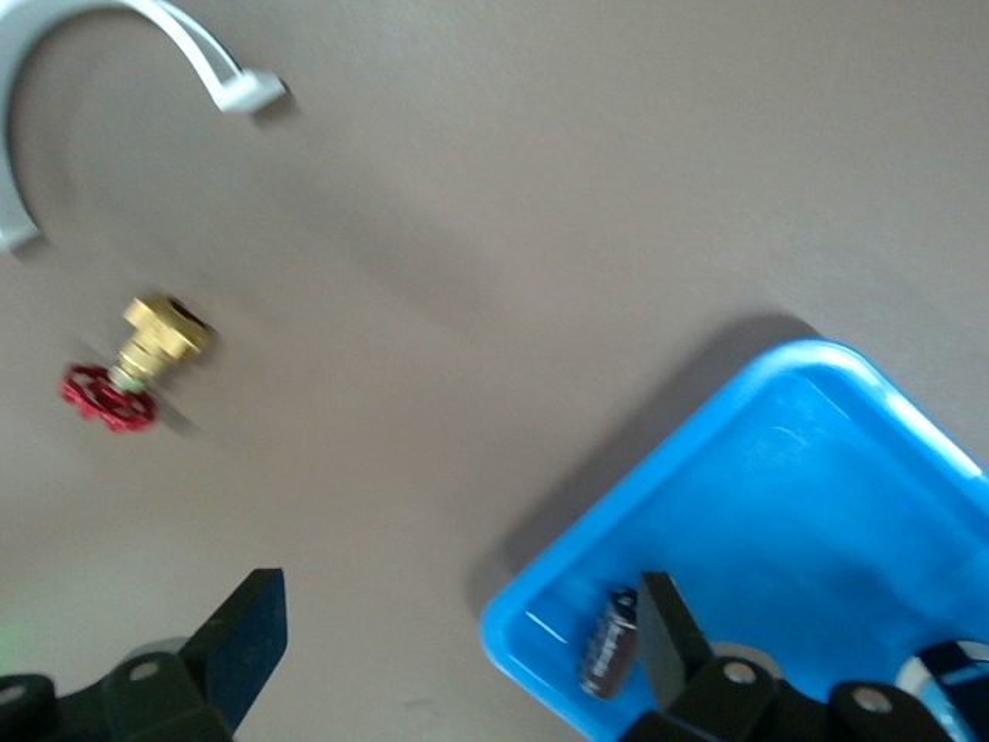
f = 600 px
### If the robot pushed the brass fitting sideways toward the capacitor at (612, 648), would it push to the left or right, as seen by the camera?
right

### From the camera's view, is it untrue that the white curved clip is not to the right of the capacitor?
no

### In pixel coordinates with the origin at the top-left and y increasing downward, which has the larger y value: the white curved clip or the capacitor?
the capacitor

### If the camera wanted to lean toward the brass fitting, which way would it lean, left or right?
left

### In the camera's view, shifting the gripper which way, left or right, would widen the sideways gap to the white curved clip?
right

